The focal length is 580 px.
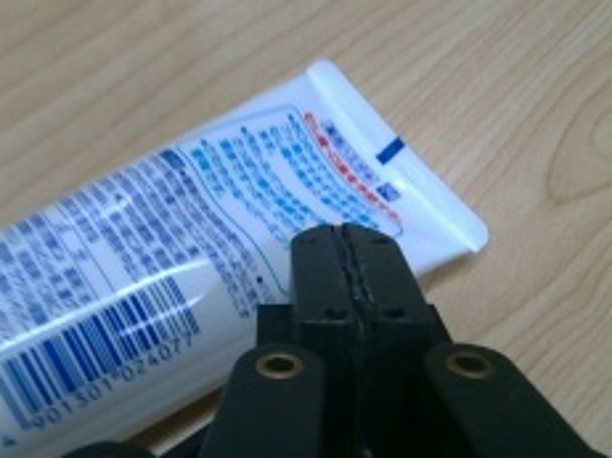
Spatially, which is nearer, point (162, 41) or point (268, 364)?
point (268, 364)

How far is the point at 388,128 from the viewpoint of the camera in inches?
5.46

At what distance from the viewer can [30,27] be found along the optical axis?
0.512 feet

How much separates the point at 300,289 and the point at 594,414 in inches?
2.97

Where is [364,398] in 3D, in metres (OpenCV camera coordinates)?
(0.008, 0.023, 0.077)

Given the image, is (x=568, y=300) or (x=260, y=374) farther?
(x=568, y=300)

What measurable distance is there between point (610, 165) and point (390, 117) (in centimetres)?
5.5

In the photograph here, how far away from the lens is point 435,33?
6.39 inches

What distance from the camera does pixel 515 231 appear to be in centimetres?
13.6

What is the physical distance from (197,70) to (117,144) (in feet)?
0.098

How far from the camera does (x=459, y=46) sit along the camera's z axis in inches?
6.33

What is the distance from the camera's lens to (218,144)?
0.419ft

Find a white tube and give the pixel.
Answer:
(75, 308)

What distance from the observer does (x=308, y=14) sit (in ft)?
0.535

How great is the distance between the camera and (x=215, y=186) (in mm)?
120

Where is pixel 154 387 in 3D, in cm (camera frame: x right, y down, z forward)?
(-2.7, 2.9, 10.2)

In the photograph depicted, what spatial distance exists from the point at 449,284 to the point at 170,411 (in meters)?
0.068
